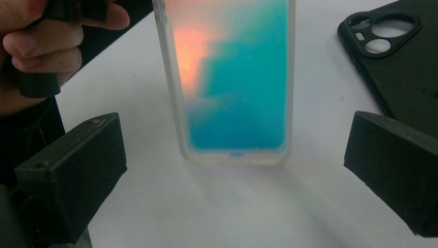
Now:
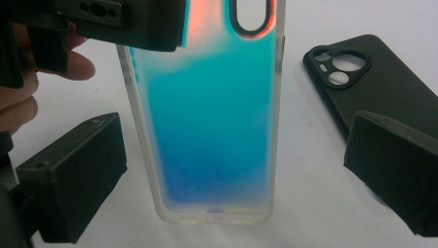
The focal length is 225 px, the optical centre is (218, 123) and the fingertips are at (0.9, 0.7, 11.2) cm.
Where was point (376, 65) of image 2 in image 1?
[427, 28]
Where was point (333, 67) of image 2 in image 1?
[371, 35]
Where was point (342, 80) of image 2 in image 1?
[382, 47]
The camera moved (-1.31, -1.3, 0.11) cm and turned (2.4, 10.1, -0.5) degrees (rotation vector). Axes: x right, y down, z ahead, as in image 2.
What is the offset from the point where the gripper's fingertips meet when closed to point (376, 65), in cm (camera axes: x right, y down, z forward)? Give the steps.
Match in image 1: (427, 28)
Lens distortion: small
With the camera's turn undone = (427, 28) rotated by (-2.4, -10.1, 0.5) degrees = (361, 52)
Parallax in x = 361 - 376 = -15 px
Pixels from centre = 361 - 218 = 143 px
Depth = (focal length * move right - pixels from centre * move ahead) / parallax = (225 * (-1.31) - 143 * 0.11) / (-15) = (-294.75 - 15.73) / (-15) = -310.48 / (-15) = 20.7 cm
Right of the camera ≈ 14.7 cm
Down from the camera ≈ -5.4 cm
Offset = (right, down, depth) - fingertips = (14.7, -5.4, 20.7) - (0.9, 0.7, 11.2) = (13.8, -6.1, 9.5) cm
Would the fingertips close on that exact spot? no
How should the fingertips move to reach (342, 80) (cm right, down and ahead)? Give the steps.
Match in image 1: (382, 47)
Lens distortion: small
With the camera's turn undone = (382, 47) rotated by (-2.4, -10.1, 0.5) degrees = (327, 66)
Parallax in x = 327 - 342 = -15 px
Pixels from centre = 327 - 218 = 109 px
Depth = (focal length * move right - pixels from centre * move ahead) / parallax = (225 * (-1.31) - 109 * 0.11) / (-15) = (-294.75 - 11.99) / (-15) = -306.74 / (-15) = 20.4 cm
Right of the camera = (x - centre x) * depth / focal length = (342 - 218) * 20.4 / 225 = 11.2 cm
Down from the camera = (y - centre y) * depth / focal length = (80 - 123) * 20.4 / 225 = -3.9 cm
Offset = (right, down, depth) - fingertips = (11.2, -3.9, 20.4) - (0.9, 0.7, 11.2) = (10.3, -4.6, 9.2) cm
Would the fingertips close on that exact spot? no
